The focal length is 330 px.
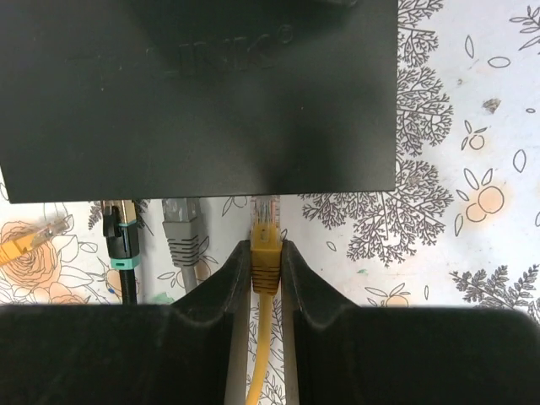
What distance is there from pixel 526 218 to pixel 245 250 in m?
0.114

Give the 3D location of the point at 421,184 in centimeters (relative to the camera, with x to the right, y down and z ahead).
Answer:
(6.3, -0.9, 13.7)

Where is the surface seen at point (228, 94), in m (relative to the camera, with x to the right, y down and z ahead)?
(-0.015, -0.039, 0.116)

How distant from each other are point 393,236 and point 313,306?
8.0cm

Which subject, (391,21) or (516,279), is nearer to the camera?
(391,21)

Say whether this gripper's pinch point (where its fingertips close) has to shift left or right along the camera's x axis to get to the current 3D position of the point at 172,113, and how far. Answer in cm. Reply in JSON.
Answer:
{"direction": "left", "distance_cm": 3.4}

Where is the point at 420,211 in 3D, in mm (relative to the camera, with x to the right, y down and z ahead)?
(63, 2, 139)

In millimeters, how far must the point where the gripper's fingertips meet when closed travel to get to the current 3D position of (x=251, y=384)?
69

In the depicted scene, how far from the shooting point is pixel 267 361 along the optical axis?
0.513ft

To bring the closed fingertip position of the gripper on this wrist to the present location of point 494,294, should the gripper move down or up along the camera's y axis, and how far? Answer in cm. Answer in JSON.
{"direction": "down", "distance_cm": 1.9}

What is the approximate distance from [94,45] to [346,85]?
0.300 ft

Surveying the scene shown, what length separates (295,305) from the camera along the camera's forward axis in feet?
0.258

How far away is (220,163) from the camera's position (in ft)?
0.403

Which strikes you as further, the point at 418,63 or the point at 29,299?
the point at 29,299

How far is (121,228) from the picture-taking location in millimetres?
146

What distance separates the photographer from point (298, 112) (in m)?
0.115

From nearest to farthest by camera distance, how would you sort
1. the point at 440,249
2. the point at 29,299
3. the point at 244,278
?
1. the point at 244,278
2. the point at 440,249
3. the point at 29,299

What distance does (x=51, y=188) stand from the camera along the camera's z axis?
13.7 cm

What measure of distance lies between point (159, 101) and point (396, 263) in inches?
4.66

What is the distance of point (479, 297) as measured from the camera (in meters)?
0.144

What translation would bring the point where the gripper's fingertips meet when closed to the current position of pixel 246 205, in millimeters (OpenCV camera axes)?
(-9, -19, 2)

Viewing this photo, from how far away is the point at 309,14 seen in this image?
4.20 inches

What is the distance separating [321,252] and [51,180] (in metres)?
0.119

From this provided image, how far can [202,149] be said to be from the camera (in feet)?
0.402

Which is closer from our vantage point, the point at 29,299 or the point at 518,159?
the point at 518,159

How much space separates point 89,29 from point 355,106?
99 mm

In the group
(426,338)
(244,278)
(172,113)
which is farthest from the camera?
(172,113)
